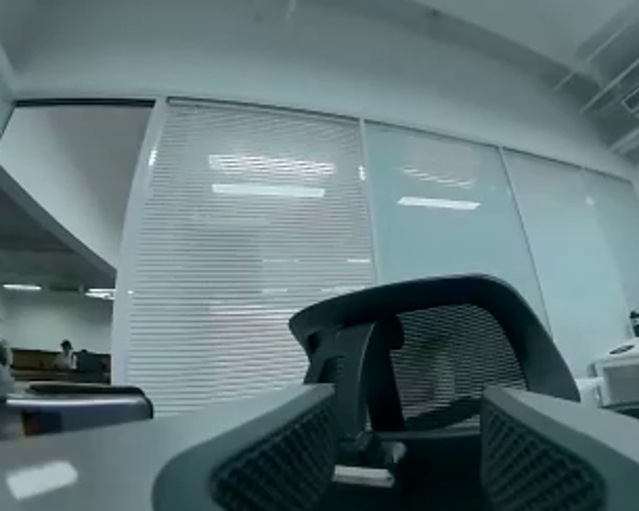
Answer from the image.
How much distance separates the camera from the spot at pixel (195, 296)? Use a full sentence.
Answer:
The spot at pixel (195, 296) appears at a camera distance of 4.4 feet.
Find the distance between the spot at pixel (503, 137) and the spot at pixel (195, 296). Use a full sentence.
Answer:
A straight line from the spot at pixel (503, 137) to the spot at pixel (195, 296) would be 7.4 feet long.
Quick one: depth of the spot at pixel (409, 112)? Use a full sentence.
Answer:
The photo places the spot at pixel (409, 112) at a depth of 6.1 feet.
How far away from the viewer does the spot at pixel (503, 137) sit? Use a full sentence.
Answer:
Measured from the camera, the spot at pixel (503, 137) is 6.5 feet away.
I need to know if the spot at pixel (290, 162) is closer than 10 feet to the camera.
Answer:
yes
